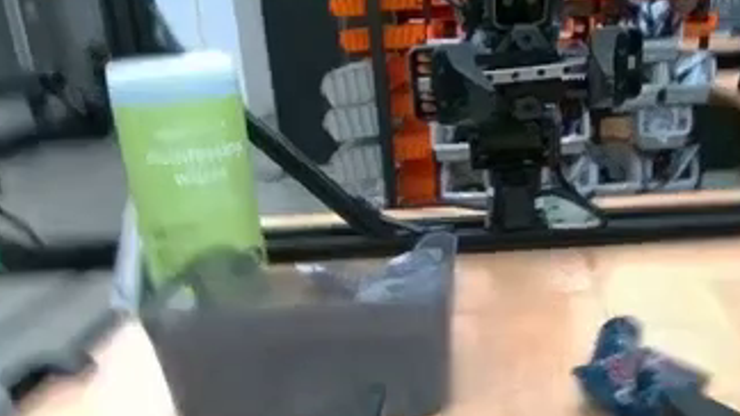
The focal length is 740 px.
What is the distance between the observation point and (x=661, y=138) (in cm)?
222.9

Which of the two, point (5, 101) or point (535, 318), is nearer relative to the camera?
point (535, 318)

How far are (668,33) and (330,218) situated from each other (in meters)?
1.633

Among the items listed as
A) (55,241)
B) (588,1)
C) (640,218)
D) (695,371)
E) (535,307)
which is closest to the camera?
(695,371)

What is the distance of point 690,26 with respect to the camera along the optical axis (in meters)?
2.156

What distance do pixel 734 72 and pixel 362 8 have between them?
1.234 meters

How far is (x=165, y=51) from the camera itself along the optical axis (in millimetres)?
754

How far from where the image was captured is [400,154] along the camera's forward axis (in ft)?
8.606

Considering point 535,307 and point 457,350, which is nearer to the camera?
point 457,350

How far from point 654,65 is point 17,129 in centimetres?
177.6

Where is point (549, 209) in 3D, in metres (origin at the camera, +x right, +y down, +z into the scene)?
(0.192, 0.002, 0.780)

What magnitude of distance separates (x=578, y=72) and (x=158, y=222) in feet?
1.246

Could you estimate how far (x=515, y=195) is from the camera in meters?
0.746

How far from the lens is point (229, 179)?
26.57 inches

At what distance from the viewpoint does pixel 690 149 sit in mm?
2231

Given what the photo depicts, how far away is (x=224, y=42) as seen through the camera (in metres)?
4.040

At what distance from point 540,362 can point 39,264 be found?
610mm

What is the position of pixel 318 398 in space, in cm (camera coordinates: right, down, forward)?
(-3.1, 11.9, 45.8)

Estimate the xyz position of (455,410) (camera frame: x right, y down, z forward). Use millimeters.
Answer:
(55, 129, 459)

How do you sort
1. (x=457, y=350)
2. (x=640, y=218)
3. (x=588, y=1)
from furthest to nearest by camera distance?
(x=588, y=1)
(x=640, y=218)
(x=457, y=350)

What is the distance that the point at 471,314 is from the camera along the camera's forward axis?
0.609m

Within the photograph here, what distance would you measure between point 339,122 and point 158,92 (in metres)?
2.183

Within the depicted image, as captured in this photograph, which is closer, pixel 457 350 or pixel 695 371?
pixel 695 371
